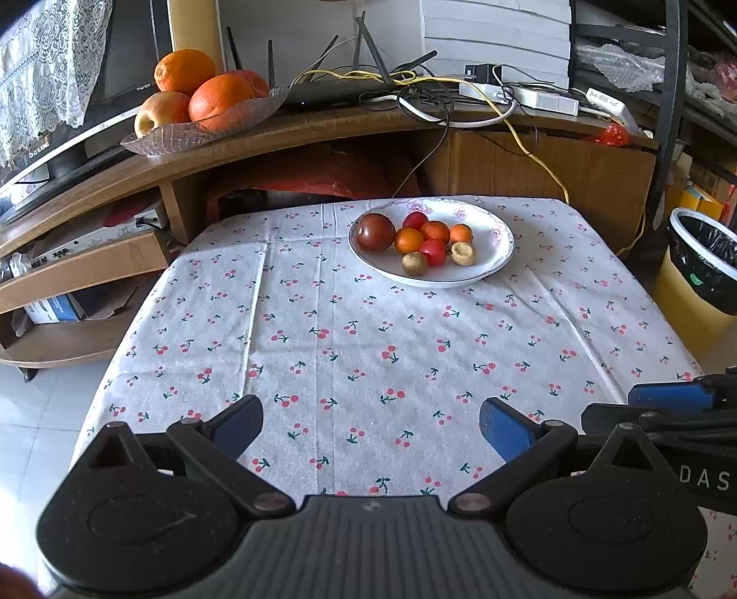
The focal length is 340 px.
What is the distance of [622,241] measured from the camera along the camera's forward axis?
0.553 metres

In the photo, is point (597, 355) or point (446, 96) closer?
point (597, 355)

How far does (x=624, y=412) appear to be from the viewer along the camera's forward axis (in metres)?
0.124

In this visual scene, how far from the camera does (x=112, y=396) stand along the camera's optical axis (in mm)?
244

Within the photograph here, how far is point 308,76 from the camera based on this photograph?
21.74 inches

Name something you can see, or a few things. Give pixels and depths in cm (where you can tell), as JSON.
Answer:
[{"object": "cherry-print tablecloth", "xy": [369, 350], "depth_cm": 28.9}, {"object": "dark red plum", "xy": [377, 231], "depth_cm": 35.5}, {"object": "black liner", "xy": [700, 277]}, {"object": "white floral plate", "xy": [493, 258]}]

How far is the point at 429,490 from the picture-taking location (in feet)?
0.644

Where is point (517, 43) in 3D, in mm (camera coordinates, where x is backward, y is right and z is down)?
(-560, 349, -654)

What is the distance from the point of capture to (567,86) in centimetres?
63.1

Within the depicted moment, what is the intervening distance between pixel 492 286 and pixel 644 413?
245 mm

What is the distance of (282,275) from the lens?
37.4 centimetres

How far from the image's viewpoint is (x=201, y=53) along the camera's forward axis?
328mm

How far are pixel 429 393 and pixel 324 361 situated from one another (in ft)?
0.291

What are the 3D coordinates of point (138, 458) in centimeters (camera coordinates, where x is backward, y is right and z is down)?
(-6.4, -5.6, 3.4)

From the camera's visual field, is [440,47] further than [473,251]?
Yes

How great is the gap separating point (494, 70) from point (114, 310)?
856 mm

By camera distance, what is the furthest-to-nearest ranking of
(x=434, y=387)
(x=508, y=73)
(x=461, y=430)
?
(x=508, y=73), (x=434, y=387), (x=461, y=430)

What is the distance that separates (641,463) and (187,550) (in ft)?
0.337
